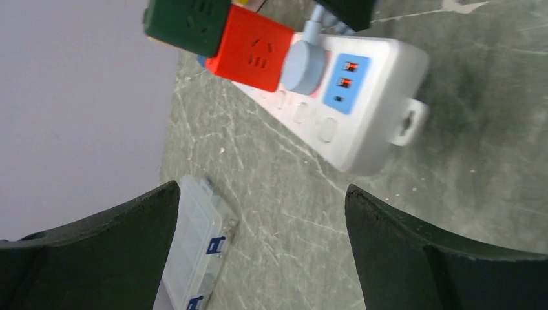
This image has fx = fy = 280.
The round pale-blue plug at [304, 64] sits 91 mm from the gripper's fingertips.
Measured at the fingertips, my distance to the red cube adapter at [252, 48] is 144 mm.
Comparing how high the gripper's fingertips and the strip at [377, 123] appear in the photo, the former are lower.
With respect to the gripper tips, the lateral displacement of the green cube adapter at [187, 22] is 60 mm left.
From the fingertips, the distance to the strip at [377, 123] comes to 74 mm.
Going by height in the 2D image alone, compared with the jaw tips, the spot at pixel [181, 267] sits lower.
